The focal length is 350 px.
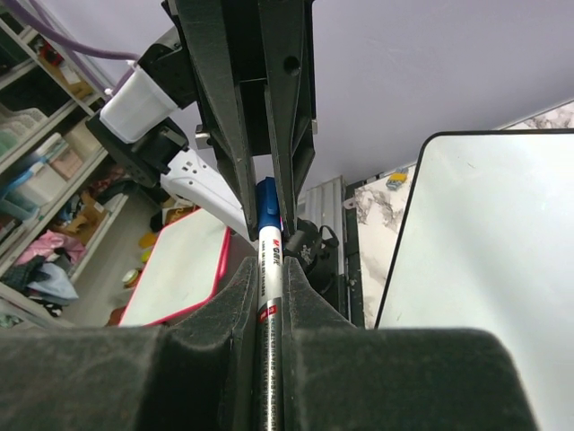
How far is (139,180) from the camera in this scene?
527mm

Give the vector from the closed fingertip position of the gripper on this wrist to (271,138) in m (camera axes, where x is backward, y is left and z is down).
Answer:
(-0.024, 0.003, -0.058)

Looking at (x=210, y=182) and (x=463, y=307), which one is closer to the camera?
(x=463, y=307)

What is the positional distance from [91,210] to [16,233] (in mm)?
458

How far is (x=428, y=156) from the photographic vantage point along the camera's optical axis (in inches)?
17.86

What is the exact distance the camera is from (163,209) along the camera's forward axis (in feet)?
8.731

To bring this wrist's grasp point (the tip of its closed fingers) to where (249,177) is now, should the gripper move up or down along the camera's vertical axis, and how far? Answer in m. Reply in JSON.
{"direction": "up", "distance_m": 0.039}

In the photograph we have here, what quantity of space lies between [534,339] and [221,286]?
1.979 ft

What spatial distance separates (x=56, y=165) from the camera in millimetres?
2069

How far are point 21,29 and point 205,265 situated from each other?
2139 mm

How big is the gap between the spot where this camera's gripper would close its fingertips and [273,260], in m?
0.011

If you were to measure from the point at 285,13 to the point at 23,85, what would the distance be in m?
2.608

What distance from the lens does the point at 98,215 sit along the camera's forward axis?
7.224 feet

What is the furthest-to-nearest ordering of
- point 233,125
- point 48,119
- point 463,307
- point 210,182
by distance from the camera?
point 48,119
point 210,182
point 463,307
point 233,125

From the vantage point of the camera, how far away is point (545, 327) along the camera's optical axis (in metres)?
0.325

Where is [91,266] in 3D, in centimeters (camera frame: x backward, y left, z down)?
(-215.5, 121.8, 30.1)

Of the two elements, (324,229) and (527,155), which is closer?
(527,155)

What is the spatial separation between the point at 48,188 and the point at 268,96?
7.364ft

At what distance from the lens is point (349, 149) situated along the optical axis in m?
0.769

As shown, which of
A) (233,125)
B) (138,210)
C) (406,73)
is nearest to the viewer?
(233,125)

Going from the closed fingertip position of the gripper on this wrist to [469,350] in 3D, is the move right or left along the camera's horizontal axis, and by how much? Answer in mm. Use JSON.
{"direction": "right", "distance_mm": 24}

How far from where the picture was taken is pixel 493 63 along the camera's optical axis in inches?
24.20

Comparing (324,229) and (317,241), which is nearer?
(317,241)

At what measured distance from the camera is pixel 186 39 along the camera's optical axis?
0.549 ft

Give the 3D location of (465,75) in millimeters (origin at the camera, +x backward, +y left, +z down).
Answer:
(-633, -321, -257)

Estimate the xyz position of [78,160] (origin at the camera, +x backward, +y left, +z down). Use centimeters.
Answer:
(-223.1, 134.8, -36.5)

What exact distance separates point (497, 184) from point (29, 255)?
2059 millimetres
